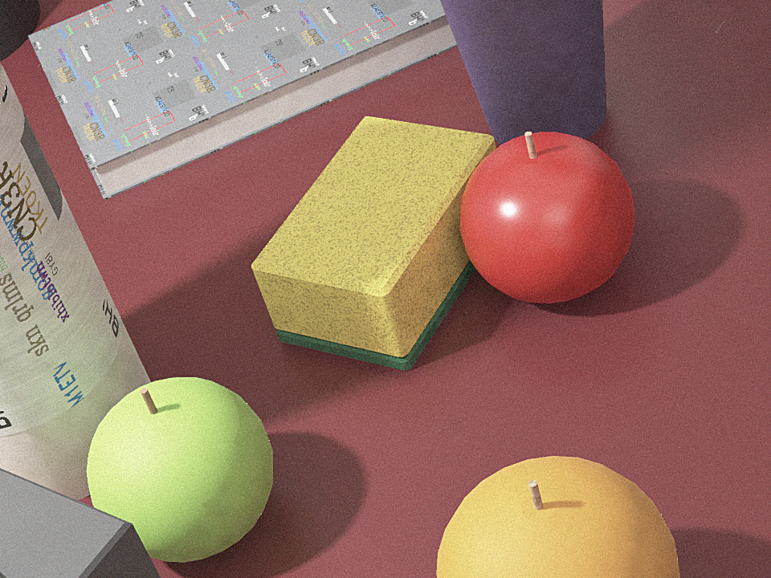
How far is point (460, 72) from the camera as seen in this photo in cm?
73.2

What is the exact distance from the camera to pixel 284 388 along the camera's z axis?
2.015 ft

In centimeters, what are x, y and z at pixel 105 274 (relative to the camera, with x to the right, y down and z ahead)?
(-11.4, -0.6, 68.7)

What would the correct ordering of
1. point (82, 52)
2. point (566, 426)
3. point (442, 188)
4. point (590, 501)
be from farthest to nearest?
1. point (82, 52)
2. point (442, 188)
3. point (566, 426)
4. point (590, 501)

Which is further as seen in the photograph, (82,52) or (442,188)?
(82,52)

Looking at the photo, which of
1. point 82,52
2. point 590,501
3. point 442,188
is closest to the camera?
point 590,501

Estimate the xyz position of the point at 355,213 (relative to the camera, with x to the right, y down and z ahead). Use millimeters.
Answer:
(-11, -27, 613)

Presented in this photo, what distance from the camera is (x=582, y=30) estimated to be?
2.100 feet

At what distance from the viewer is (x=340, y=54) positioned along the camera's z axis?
731 mm

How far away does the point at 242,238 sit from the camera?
26.90 inches

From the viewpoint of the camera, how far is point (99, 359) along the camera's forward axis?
578 mm

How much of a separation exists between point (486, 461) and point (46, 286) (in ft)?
0.516

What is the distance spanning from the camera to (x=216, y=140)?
0.729 m

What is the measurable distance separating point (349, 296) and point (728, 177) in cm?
16.0

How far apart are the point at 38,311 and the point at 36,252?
21 millimetres

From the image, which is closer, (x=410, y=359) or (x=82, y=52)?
(x=410, y=359)

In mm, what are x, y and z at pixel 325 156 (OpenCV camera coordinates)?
(-25, -56, 711)

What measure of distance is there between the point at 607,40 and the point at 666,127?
0.069 meters

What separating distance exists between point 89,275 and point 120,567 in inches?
6.90

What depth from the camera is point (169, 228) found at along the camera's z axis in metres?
0.699

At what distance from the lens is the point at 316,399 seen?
607mm
